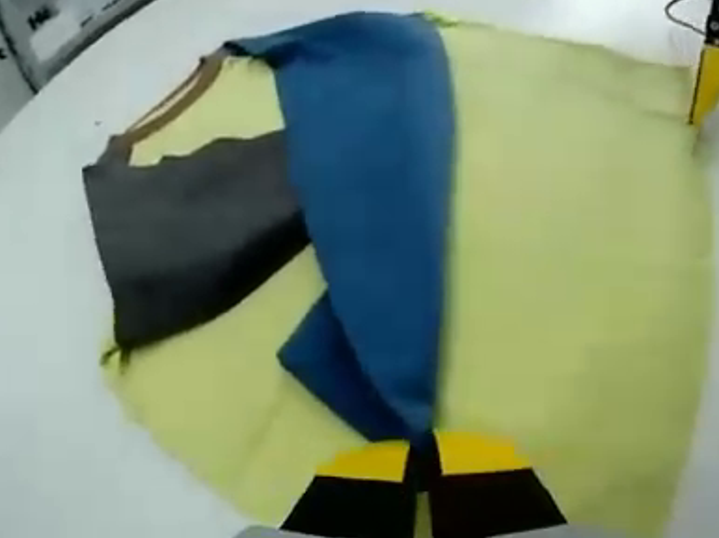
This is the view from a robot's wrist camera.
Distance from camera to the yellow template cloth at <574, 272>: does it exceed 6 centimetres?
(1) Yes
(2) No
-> (1) Yes
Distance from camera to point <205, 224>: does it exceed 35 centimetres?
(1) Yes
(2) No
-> (2) No
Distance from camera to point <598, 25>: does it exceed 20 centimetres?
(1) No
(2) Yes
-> (2) Yes
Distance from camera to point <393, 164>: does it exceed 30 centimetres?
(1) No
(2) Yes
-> (1) No
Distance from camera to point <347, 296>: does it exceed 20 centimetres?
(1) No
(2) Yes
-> (1) No
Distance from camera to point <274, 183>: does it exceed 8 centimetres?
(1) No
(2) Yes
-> (2) Yes
